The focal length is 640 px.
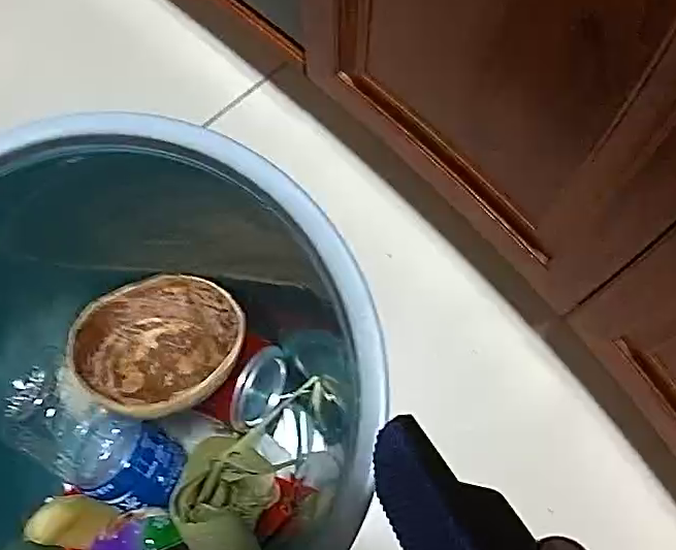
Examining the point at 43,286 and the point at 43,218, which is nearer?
the point at 43,218

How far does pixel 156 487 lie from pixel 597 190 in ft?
1.192

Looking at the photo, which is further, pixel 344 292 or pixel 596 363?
pixel 596 363

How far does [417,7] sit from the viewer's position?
454 mm

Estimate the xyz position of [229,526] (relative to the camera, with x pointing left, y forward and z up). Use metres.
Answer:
(0.045, 0.274, -0.116)

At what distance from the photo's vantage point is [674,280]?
42.5 centimetres

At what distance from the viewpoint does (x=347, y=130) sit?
2.457 feet

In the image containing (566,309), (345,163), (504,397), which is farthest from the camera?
(345,163)

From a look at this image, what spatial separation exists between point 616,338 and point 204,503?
0.414 m

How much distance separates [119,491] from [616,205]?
38.7cm

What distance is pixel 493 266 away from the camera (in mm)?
699

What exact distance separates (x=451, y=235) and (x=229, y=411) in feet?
1.360

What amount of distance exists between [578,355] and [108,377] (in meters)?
0.519

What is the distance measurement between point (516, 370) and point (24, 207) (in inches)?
21.20

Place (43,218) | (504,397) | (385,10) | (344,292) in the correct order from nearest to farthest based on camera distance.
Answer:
(344,292)
(43,218)
(385,10)
(504,397)

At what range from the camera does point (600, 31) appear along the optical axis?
1.095 ft

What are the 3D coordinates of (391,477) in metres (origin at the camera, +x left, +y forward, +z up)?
(-0.011, 0.112, -0.036)

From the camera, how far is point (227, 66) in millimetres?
776

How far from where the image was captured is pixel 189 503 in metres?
0.288

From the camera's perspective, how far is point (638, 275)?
1.505 feet

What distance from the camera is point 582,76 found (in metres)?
0.374

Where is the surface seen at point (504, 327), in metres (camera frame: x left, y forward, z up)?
(-0.185, 0.678, -0.056)

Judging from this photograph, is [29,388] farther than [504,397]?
No
